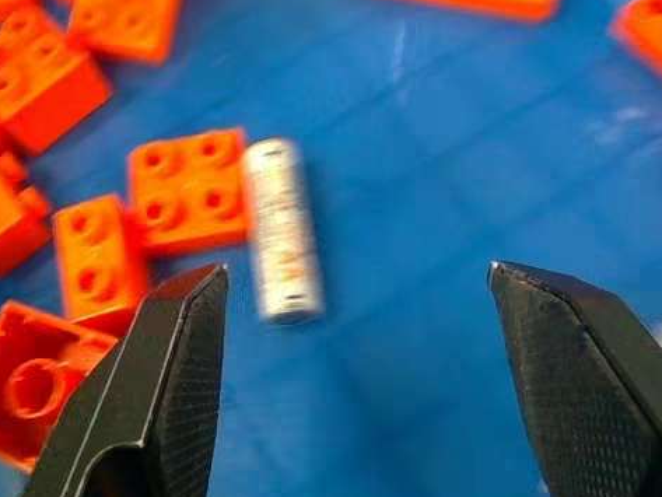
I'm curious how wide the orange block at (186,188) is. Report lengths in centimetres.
Approx. 3.2 centimetres
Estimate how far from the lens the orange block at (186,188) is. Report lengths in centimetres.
Approx. 15.2 centimetres
